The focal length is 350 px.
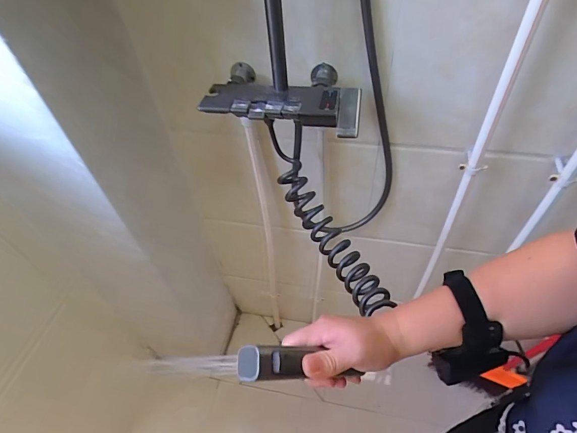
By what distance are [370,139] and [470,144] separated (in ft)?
0.583

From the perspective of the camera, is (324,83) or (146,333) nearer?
(324,83)

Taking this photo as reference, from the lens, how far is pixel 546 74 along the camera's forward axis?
500 millimetres

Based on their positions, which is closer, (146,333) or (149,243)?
(149,243)

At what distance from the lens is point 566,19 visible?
1.445 ft

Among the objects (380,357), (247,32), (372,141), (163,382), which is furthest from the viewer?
(163,382)

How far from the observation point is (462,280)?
0.368m

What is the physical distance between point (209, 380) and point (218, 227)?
0.606m

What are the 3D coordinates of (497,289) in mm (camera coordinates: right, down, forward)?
(200, 70, 335)

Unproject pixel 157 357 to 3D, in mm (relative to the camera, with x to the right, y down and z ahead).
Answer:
(-477, 515, 1277)

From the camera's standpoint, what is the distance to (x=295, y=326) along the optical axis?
1394 mm

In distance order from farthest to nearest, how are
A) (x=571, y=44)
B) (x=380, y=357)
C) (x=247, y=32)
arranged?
(x=247, y=32) → (x=571, y=44) → (x=380, y=357)

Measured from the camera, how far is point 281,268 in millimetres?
1138

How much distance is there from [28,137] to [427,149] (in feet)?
2.238

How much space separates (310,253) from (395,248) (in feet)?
0.841

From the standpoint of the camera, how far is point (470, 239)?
832mm

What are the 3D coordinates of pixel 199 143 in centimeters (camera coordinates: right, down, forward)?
(-20.0, -16.3, 78.8)

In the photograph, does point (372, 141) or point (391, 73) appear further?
point (372, 141)

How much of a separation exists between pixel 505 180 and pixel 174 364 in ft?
3.766

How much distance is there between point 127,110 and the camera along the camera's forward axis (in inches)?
29.71

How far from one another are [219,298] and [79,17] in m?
0.948

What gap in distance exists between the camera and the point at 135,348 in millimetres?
1209

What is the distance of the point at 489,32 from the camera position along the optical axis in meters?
0.591
